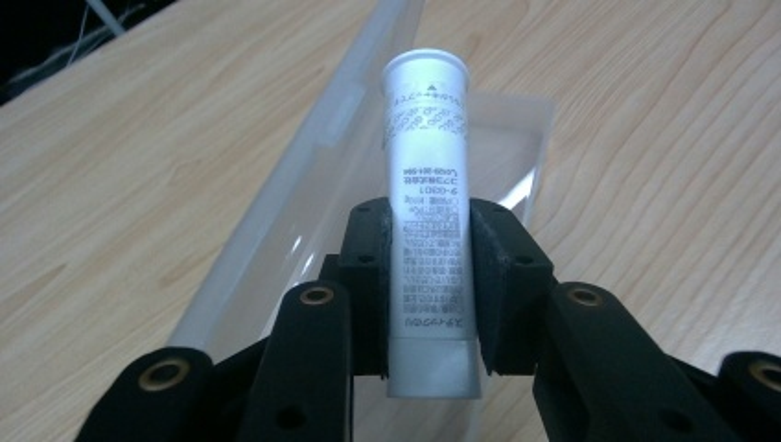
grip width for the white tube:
1.9 cm
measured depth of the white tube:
9.8 cm
